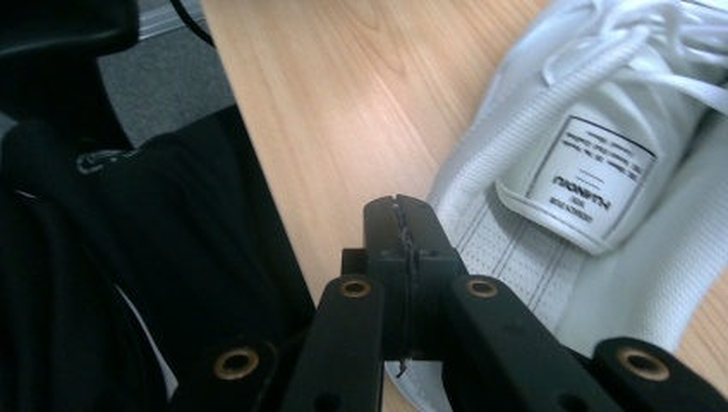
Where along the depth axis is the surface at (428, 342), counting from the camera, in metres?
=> 0.080m
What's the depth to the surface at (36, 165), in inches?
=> 10.1in
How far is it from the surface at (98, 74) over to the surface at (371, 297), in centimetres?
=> 40.6cm
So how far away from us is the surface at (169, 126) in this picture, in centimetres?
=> 99.9cm
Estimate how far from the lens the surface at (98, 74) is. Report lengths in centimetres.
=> 35.2cm
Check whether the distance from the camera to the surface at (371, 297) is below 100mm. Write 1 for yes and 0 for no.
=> 1
